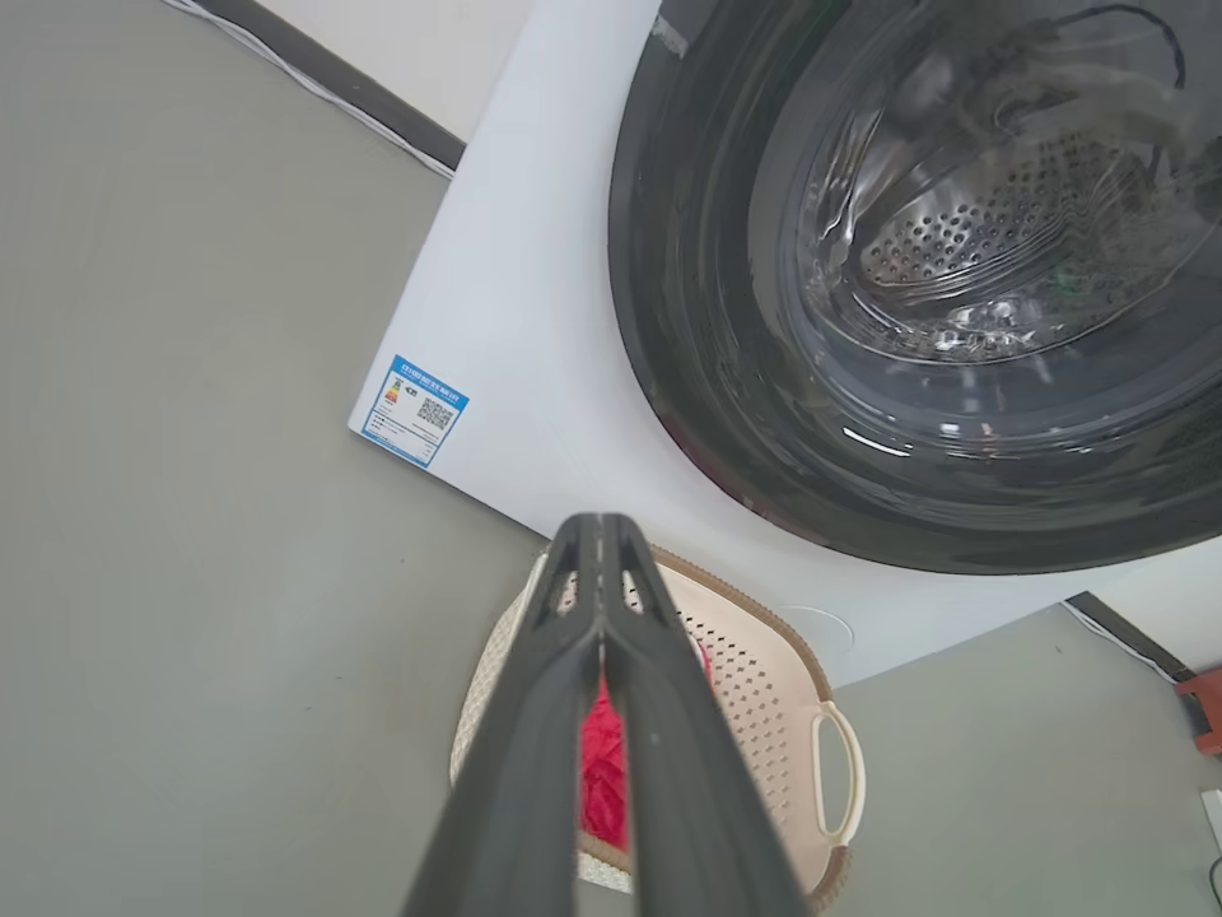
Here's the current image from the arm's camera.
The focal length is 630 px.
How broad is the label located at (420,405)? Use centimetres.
Probably around 7.2 cm.
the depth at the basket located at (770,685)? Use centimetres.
Approximately 59.0 cm.
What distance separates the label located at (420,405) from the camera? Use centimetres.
About 56.3 cm from the camera.
